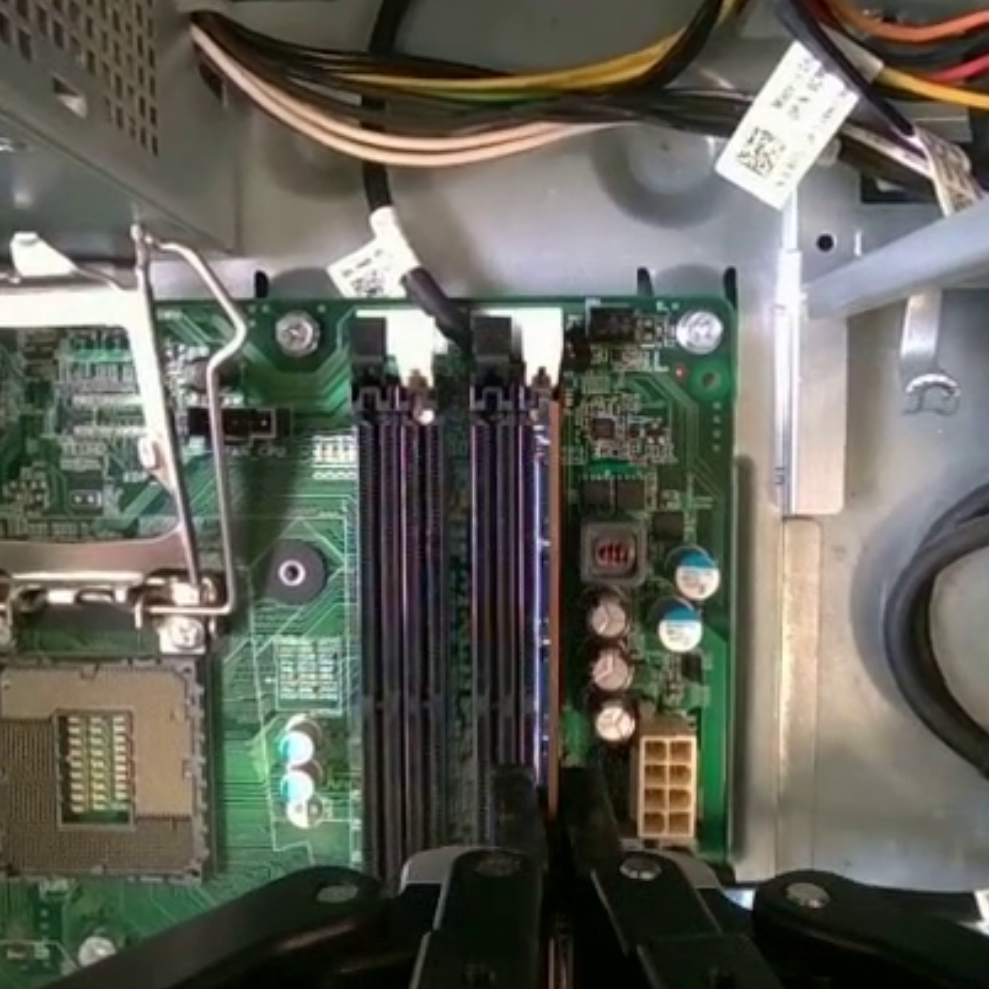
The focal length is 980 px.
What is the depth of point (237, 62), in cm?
16.1
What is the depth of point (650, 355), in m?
0.173
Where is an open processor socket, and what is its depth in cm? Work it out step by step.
Position in the image: (99, 758)
Edge pixels: (97, 665), (97, 872)
Size in pixels = 872 − 665 = 207 px
Real size ≈ 3.9 cm
Distance from the camera = focal length × real size / size in pixels = 980 × 3.9 / 207 = 18.5 cm
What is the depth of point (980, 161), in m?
0.151
